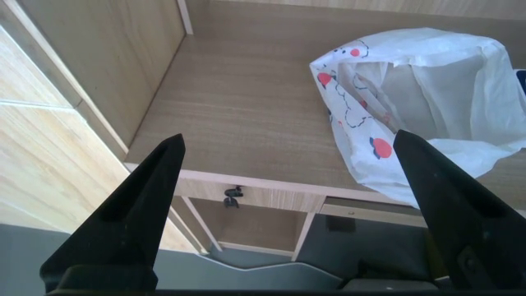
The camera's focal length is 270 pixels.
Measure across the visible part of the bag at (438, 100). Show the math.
Actual size ≈ 28.3 cm
Edge pixels: (337, 144), (512, 70)
Size in pixels = √((512 − 337)² + (144 − 70)²) = 190 px
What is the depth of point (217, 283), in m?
0.974
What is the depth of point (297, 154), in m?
0.418
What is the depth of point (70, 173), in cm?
47.3
